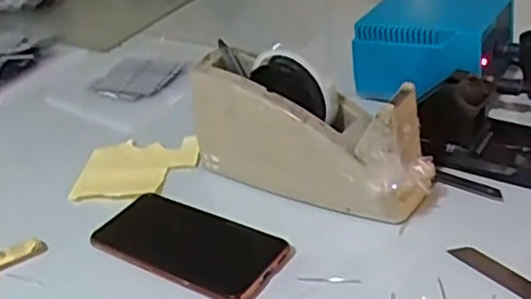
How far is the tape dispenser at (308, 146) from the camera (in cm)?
54.6
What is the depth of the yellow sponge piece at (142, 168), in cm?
61.9
